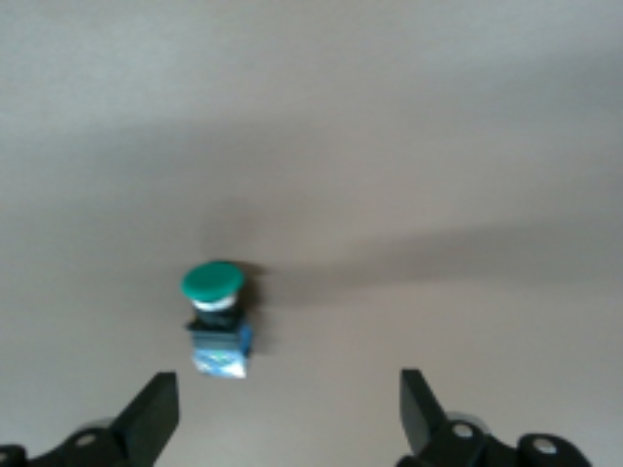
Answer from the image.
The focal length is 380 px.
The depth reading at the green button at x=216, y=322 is 24.7 centimeters.
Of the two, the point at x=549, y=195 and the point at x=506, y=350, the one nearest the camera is the point at x=549, y=195.
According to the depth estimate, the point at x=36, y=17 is 20.6 centimeters from the camera.
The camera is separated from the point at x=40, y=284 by 27.9 centimeters.
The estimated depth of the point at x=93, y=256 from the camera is 26.6 centimeters.
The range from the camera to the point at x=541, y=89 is 20.1 centimeters.
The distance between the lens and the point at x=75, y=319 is 29.0 centimeters.
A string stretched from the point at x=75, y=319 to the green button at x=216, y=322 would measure 12.9 centimeters.
